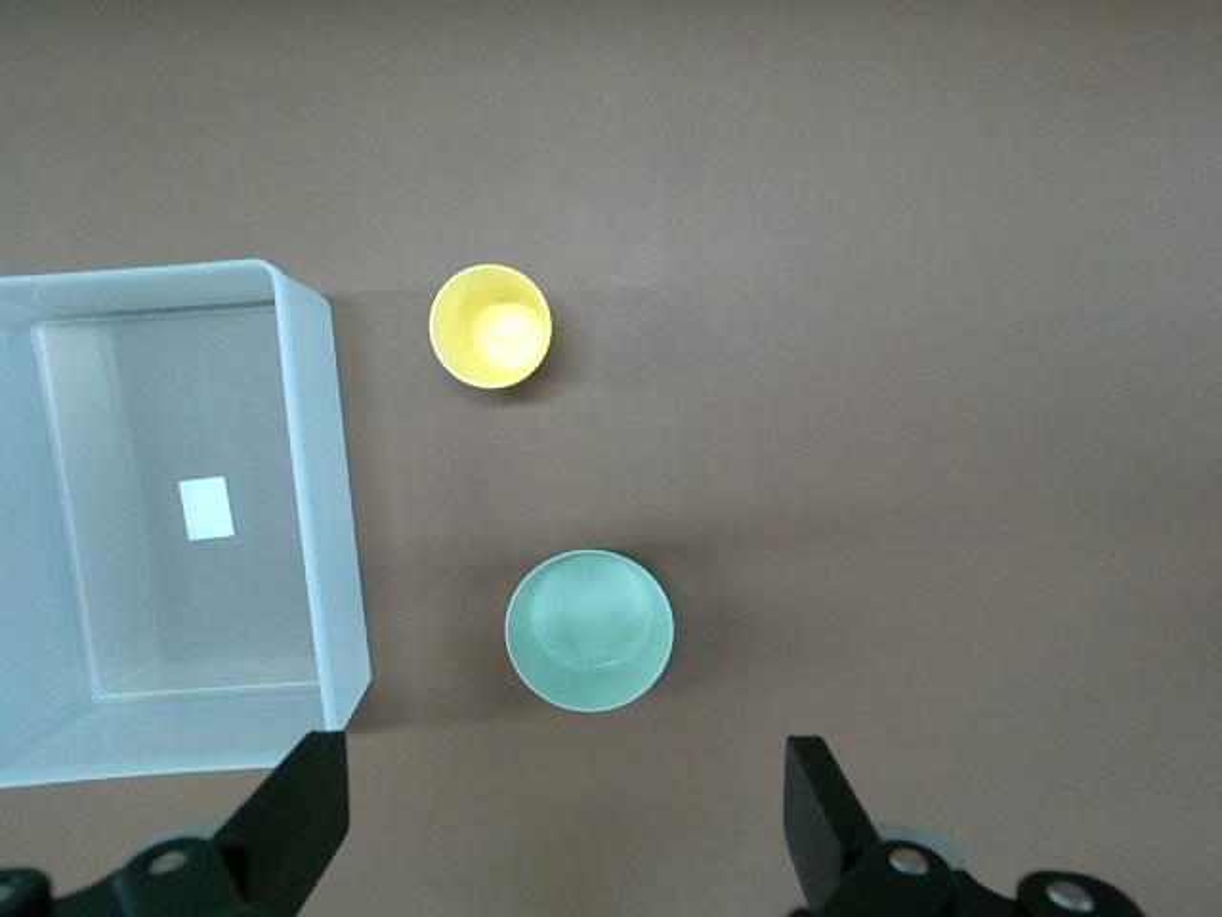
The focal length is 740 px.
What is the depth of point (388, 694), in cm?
57.8
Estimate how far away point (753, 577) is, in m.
0.57
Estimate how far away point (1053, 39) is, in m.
0.52
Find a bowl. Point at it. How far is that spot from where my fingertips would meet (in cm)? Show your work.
Where the fingertips would meet: pixel (570, 746), depth ≈ 16.4 cm
Bowl: pixel (587, 619), depth ≈ 57.1 cm
Forward = object depth - fingertip depth = 57.1 - 16.4 = 40.7 cm
Right of the fingertips ≈ -1.3 cm
Down from the fingertips ≈ 5.6 cm
Straight-line distance = sqrt(forward^2 + right^2 + down^2) = sqrt(40.7^2 + (-1.3)^2 + 5.6^2) = 41.1 cm
